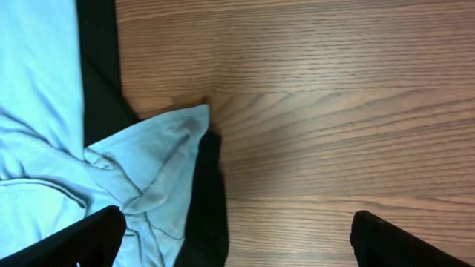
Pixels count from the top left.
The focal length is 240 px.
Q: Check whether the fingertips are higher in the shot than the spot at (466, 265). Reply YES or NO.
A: YES
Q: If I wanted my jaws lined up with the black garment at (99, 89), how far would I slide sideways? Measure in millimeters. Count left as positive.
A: 153
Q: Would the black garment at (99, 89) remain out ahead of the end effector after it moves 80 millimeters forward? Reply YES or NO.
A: YES
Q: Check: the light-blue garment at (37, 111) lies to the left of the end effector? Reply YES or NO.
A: YES
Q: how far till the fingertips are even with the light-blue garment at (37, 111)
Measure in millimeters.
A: 186
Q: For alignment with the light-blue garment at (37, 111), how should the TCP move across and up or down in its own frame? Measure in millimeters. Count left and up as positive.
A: 230, -25
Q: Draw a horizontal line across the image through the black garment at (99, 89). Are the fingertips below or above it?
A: below
